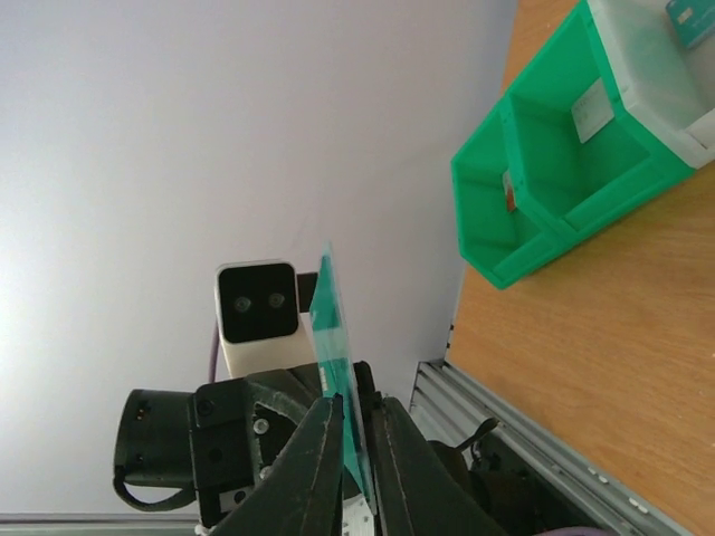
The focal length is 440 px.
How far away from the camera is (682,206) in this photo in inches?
13.62

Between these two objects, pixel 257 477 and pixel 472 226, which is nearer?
pixel 257 477

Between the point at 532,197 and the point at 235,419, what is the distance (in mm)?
326

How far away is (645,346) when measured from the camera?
0.359 m

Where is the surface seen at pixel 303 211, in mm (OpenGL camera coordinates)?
(-77, 80, -665)

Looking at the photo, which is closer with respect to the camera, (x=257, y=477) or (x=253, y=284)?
(x=257, y=477)

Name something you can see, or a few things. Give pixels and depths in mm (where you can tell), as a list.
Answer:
- tray [537,191]: 412 mm
- card [333,324]

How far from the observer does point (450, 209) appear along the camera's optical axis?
721 millimetres

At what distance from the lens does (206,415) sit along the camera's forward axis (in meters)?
0.212

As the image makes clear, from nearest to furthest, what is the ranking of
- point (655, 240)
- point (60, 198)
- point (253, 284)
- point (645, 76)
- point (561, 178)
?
point (253, 284) < point (645, 76) < point (655, 240) < point (561, 178) < point (60, 198)

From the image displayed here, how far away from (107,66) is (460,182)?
1.580 feet

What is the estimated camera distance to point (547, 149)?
0.446 meters

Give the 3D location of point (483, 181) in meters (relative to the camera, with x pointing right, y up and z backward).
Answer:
(0.167, 0.108, -0.570)

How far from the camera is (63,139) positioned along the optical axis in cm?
56.4

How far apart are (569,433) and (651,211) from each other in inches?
8.65

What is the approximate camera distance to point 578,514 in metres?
0.384

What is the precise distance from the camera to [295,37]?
630 mm

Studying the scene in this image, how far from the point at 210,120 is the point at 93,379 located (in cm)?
40.8
